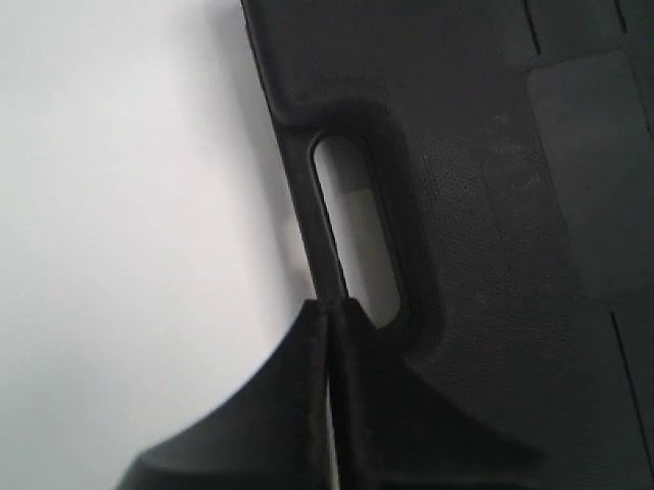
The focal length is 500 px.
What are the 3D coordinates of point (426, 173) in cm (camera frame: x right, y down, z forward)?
(4.1, -2.0, 20.3)

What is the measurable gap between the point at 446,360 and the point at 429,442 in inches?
5.83

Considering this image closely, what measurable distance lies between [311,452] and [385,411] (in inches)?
0.65

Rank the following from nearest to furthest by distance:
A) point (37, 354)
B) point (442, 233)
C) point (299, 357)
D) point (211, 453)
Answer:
point (211, 453)
point (299, 357)
point (442, 233)
point (37, 354)

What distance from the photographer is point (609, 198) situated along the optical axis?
0.672ft

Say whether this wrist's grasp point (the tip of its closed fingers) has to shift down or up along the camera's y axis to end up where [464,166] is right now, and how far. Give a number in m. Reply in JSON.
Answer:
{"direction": "up", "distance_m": 0.054}

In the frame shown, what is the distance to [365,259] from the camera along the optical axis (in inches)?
10.16

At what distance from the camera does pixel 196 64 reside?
0.872ft

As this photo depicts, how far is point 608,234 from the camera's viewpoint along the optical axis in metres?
0.20

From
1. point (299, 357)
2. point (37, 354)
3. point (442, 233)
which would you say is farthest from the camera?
point (37, 354)

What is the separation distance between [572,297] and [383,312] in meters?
0.09

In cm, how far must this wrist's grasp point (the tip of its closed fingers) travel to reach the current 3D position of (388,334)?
12.0

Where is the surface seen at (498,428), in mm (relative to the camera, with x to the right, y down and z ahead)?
(68, 81, 200)

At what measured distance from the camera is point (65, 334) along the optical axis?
25.6cm

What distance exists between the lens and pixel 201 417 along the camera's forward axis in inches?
10.09

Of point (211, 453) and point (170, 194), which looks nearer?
point (211, 453)

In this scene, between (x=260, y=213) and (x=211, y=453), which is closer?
(x=211, y=453)

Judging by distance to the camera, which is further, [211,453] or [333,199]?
[333,199]

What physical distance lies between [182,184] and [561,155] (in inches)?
7.04

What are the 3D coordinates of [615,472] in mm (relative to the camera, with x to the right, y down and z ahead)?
(116, 100, 202)

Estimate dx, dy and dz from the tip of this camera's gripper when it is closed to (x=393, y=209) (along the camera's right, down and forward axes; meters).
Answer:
(0.027, -0.037, 0.093)

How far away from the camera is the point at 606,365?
203mm

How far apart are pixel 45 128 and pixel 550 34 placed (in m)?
0.24

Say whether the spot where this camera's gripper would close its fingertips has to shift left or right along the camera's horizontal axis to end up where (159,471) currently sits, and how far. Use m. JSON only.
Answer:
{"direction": "left", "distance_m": 0.018}

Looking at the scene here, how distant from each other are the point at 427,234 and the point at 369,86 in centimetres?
6.4

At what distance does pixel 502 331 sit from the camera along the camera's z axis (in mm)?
202

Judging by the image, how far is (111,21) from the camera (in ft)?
0.87
